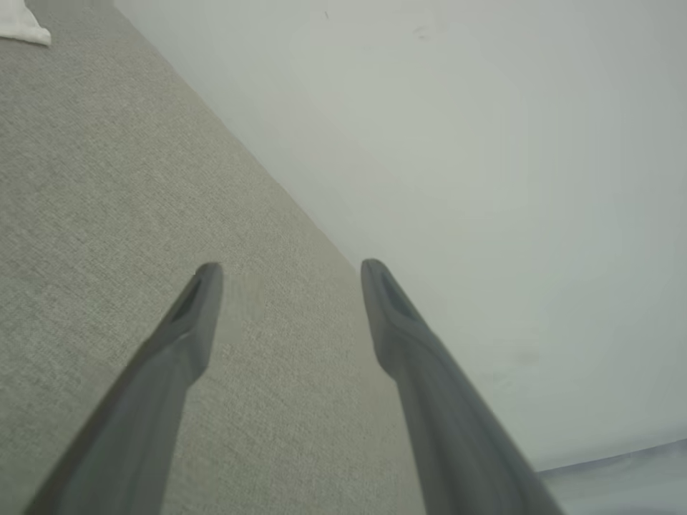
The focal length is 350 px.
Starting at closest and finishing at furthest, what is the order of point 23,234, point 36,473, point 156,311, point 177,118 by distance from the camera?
point 36,473, point 23,234, point 156,311, point 177,118

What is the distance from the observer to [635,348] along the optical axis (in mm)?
827

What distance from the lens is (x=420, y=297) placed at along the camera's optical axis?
770 millimetres

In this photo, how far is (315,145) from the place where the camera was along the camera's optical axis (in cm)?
59.9

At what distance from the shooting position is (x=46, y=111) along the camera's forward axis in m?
0.200

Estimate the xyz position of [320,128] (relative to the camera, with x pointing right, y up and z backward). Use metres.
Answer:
(-0.039, 0.217, -0.583)

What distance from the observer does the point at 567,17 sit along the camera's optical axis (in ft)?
1.611

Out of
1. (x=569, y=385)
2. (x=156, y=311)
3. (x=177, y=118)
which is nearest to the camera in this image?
(x=156, y=311)

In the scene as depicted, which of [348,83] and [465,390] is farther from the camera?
[348,83]

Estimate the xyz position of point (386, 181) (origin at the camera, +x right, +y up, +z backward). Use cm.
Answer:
(7.5, 13.6, -63.1)

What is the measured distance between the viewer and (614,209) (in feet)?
2.117

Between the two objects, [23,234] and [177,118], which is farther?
[177,118]

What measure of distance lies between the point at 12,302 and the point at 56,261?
0.099 feet

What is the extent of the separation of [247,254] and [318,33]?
0.394 m

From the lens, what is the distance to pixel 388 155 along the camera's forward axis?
23.81 inches

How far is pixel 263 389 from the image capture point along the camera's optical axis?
0.798 ft

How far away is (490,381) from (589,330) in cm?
25.0

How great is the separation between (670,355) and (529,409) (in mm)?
335

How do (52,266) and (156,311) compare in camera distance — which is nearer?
(52,266)

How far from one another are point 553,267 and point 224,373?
2.282 ft

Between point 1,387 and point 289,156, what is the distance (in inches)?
21.17

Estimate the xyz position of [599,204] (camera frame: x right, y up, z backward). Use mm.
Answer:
(444, 93, -642)

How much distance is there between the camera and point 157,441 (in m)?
0.062
